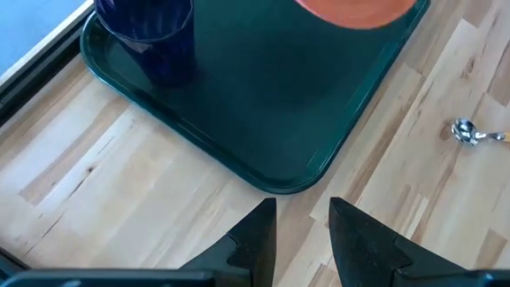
Q: How far sideways must you move the gripper to be aligned with the tray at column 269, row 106? (in centimeters) Tell me briefly.
A: 2.5 cm to the left.
Q: How far sideways must you move the gripper to be aligned with the cup? (in centimeters) Tell me briefly.
A: 16.7 cm to the left.
Q: How far sideways must you move the gripper to be aligned with the spoon at column 464, row 129? (in centimeters) Tell me briefly.
A: 25.9 cm to the right.
Q: What vertical jog, in the end effector's frame, puts the fingertips in line with the cup? (in centimeters) Tell me briefly.
A: Approximately 9.5 cm up.
Q: How much more forward travel do the fingers need to be level with the tray? (in centimeters) Tell me briefly.
A: About 29.5 cm.
